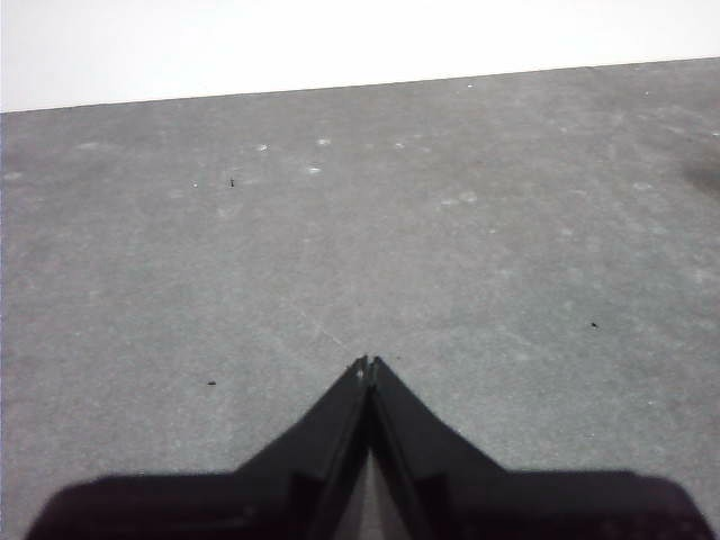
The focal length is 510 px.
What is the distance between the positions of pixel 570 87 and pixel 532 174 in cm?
28.4

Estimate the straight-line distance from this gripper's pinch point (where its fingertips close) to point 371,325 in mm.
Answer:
171

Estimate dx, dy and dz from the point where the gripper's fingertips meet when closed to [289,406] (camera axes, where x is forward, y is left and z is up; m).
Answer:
(0.123, 0.039, -0.041)

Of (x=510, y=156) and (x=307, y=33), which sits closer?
(x=510, y=156)

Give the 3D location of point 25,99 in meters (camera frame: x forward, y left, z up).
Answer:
(0.644, 0.432, 0.216)

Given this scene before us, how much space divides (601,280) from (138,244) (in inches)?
12.96

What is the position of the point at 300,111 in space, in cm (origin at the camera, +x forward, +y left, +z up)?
(62.6, 8.3, 19.5)

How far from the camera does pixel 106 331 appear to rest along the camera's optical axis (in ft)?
1.003

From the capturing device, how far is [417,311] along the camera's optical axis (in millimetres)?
314

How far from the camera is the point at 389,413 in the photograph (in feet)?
0.323

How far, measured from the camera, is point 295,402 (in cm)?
25.8

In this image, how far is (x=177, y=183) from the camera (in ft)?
1.541

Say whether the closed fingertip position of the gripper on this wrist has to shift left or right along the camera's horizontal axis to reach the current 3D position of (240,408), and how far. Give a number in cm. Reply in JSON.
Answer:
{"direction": "left", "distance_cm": 6.4}

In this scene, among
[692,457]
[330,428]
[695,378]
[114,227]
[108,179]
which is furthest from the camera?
[108,179]

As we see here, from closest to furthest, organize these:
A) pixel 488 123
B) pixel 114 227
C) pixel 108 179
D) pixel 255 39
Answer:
pixel 114 227 < pixel 108 179 < pixel 488 123 < pixel 255 39

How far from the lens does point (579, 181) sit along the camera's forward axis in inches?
17.92

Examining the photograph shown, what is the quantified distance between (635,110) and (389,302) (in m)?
0.456

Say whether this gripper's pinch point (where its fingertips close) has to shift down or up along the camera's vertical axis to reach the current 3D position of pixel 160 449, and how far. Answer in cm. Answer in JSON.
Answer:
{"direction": "down", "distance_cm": 5.6}

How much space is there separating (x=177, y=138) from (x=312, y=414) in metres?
0.531

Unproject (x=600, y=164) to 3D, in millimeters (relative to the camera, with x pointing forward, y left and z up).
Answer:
(481, -217, 100)

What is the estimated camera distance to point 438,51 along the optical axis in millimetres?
709

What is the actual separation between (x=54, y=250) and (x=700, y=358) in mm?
429

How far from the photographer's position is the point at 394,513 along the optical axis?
0.300 ft

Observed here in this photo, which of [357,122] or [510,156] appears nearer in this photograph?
[510,156]

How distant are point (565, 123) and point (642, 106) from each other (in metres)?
0.119

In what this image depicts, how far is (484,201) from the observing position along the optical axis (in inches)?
16.82
